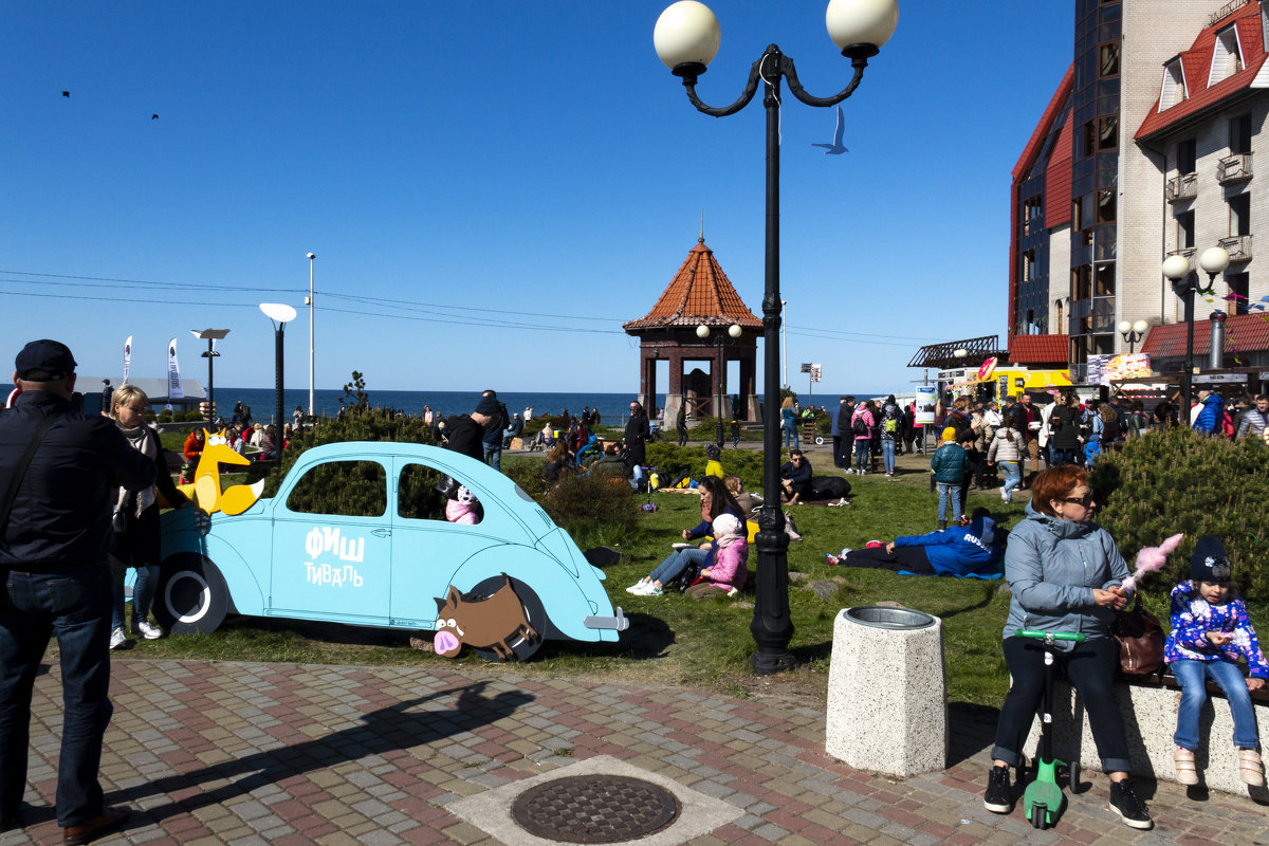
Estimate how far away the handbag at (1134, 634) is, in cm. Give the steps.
Edges: (1136, 593), (1156, 672)
True span ≈ 39.8 cm
Span in pixels = √((1156 − 1136)² + (672 − 593)²) = 81 px
Focal length ≈ 930 px
Depth = focal length × true span ÷ span in pixels = 930 × 39.8 ÷ 81 = 457.0 cm
